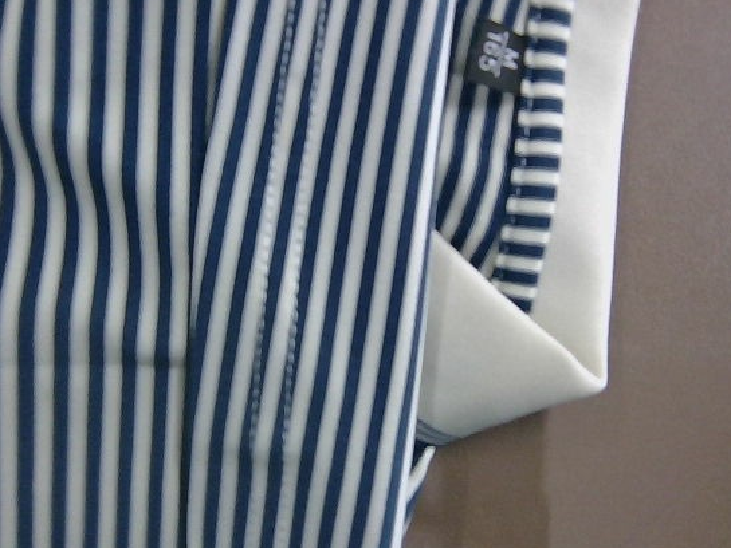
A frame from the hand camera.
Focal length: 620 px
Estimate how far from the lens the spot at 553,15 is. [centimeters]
14.1
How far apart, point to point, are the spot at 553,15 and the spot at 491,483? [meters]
0.112
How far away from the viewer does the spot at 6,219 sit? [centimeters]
12.0
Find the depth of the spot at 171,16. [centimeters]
12.3
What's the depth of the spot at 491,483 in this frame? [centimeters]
15.2
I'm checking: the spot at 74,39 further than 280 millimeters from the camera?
no
